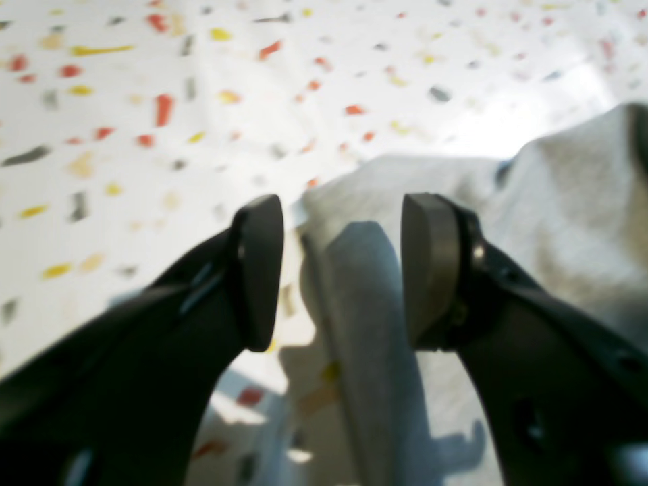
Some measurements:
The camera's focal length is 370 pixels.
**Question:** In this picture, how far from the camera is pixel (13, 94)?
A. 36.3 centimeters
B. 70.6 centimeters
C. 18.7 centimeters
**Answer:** C

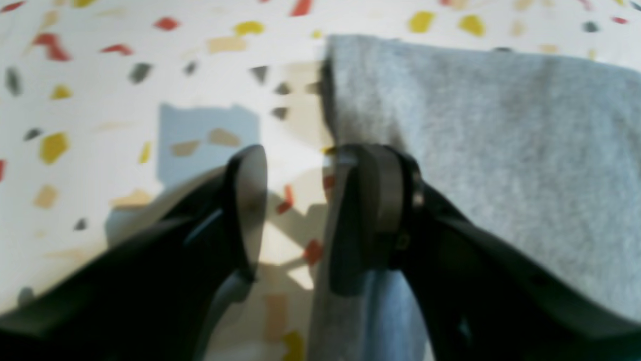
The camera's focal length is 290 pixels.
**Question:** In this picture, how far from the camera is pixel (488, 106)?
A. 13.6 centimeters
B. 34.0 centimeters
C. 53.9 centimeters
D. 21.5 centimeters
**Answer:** A

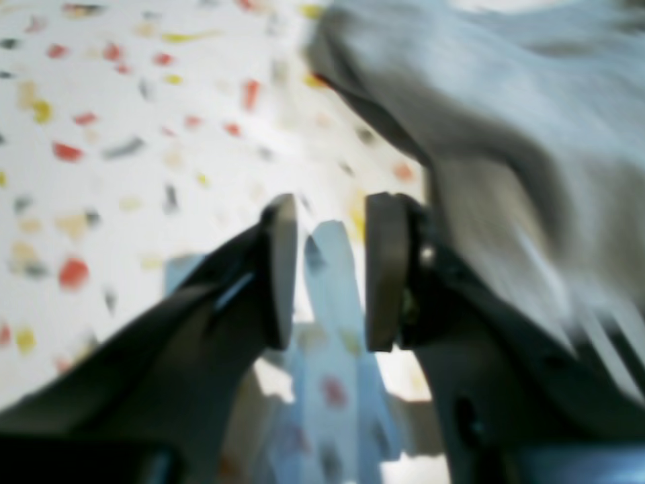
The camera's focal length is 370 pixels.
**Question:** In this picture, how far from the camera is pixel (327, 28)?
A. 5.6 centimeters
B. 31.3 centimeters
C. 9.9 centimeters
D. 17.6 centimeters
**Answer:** D

